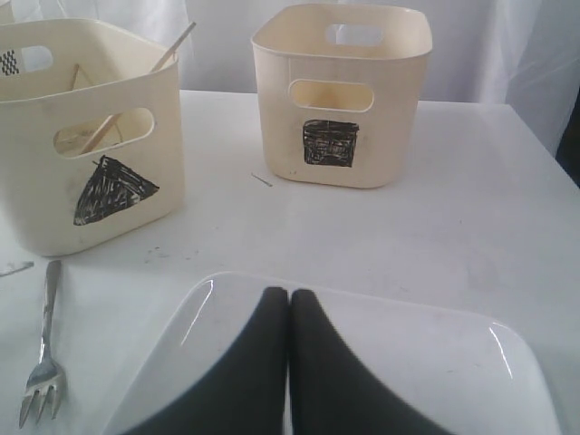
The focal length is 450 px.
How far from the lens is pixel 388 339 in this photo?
32.8cm

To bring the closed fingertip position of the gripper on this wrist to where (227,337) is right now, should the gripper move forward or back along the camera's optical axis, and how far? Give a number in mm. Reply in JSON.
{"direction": "forward", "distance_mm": 210}

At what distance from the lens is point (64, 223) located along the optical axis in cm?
39.1

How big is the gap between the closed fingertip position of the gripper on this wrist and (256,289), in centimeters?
25.3

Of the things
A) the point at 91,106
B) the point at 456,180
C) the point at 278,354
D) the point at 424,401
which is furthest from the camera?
the point at 456,180

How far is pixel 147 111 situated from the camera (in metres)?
0.440

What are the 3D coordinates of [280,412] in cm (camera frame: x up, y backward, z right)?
(-3.1, -6.7, -0.1)

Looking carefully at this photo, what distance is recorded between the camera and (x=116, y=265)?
0.401 meters

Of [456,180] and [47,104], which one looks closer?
[47,104]

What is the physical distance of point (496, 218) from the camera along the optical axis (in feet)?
1.480

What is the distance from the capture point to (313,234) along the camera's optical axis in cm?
43.6

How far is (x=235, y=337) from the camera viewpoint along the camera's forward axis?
32.9cm

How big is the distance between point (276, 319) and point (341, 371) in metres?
0.022

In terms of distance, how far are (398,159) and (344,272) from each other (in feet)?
0.523

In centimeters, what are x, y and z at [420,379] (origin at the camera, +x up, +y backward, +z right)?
(-11.9, -30.1, 8.8)

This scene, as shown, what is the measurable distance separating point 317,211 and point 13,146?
27.5 centimetres

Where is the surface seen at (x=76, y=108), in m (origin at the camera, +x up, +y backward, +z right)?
(0.070, -0.337, -0.158)

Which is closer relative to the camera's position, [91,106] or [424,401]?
[424,401]

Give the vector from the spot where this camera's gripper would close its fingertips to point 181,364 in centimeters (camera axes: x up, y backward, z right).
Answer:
(-8.1, -19.1, -7.3)

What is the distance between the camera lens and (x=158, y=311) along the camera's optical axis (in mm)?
355

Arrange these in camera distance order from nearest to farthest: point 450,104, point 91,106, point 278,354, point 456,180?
point 278,354, point 91,106, point 456,180, point 450,104

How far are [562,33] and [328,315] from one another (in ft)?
2.065

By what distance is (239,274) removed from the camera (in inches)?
15.05

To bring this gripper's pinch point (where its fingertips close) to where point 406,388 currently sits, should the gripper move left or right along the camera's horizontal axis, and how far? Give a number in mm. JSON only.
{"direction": "right", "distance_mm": 78}

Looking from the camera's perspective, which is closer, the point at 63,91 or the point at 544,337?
the point at 544,337

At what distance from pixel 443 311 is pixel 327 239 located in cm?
12.5

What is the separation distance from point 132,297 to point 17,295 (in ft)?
0.316
